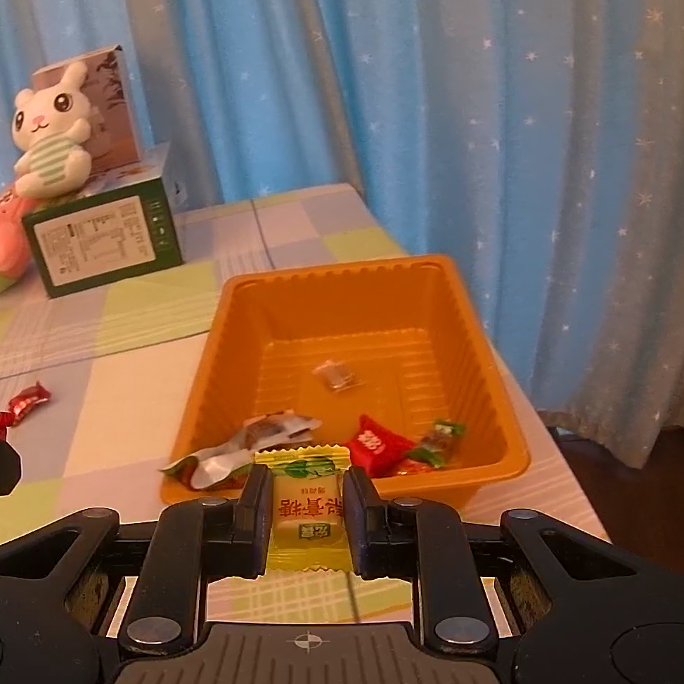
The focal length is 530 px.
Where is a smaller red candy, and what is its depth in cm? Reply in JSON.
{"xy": [377, 448], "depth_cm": 35.3}
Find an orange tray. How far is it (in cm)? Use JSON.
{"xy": [400, 321], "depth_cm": 50.1}
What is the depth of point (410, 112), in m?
0.872
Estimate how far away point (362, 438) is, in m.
0.356
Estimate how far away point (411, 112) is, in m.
0.873
